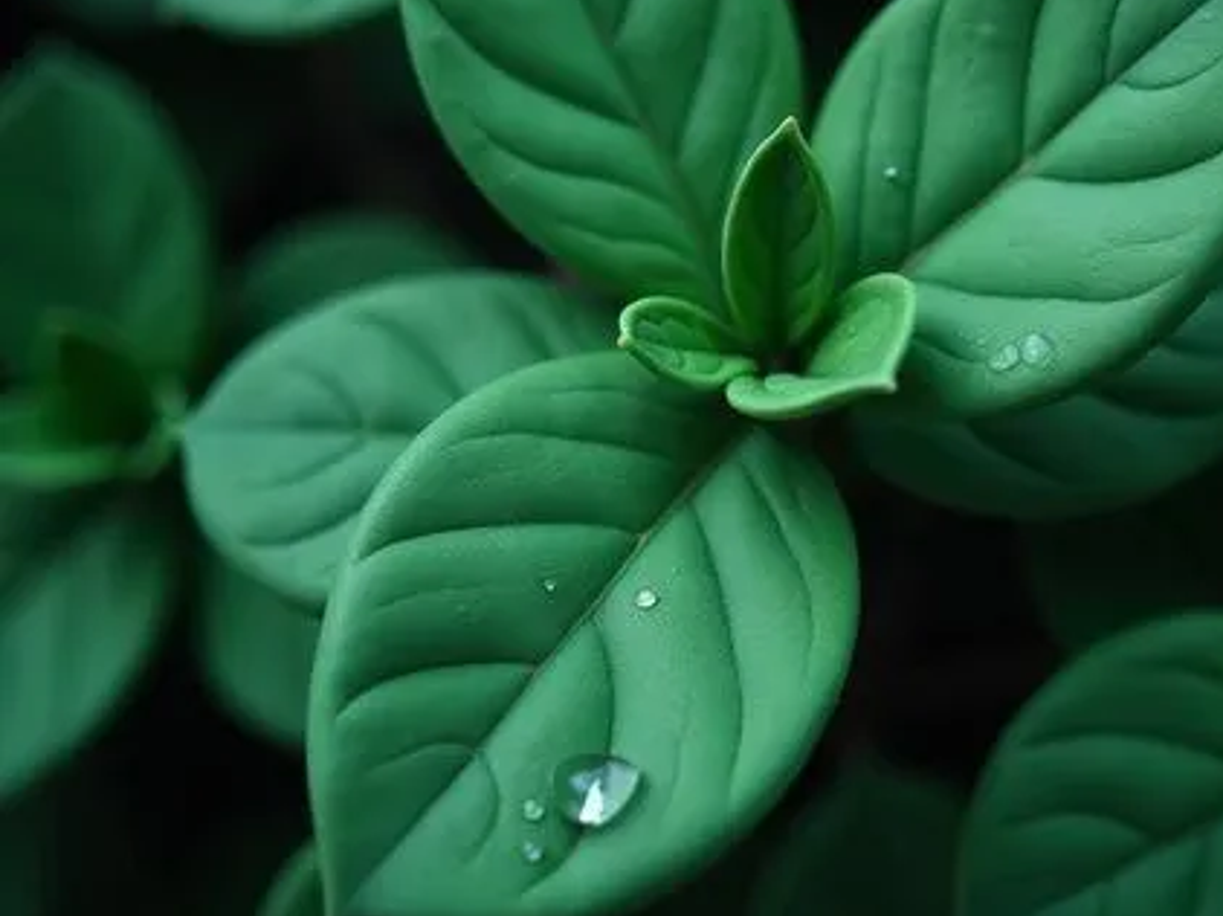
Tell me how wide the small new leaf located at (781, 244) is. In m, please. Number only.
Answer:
0.008
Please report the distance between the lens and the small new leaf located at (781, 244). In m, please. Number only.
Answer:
0.231
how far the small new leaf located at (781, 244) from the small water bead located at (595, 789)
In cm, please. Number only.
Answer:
4.4
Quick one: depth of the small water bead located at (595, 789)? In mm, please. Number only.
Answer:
210
